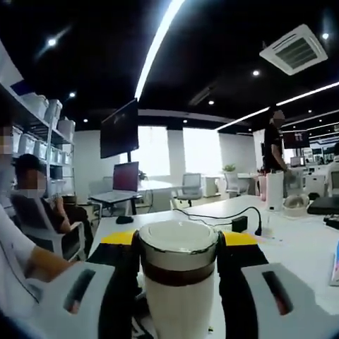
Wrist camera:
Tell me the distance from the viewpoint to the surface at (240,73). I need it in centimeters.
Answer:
~239.8 centimeters.
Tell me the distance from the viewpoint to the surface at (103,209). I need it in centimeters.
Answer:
~198.9 centimeters.
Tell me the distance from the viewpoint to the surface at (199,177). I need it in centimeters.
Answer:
~338.5 centimeters.
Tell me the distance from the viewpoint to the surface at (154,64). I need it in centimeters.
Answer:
~229.9 centimeters.
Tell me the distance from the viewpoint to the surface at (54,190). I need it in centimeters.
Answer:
~202.1 centimeters.
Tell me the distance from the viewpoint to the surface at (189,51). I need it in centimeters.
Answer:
~194.9 centimeters.
